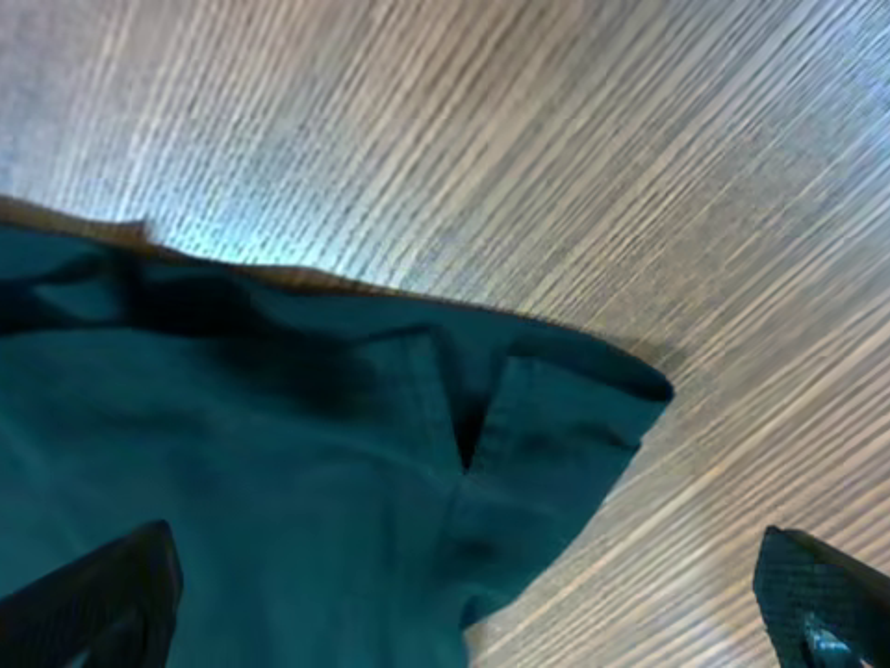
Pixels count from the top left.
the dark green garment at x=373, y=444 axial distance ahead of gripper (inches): 3.6
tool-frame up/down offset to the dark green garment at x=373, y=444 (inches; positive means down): 1.7
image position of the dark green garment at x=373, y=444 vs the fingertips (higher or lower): higher
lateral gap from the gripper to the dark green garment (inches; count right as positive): -1.4
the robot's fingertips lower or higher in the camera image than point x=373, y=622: higher
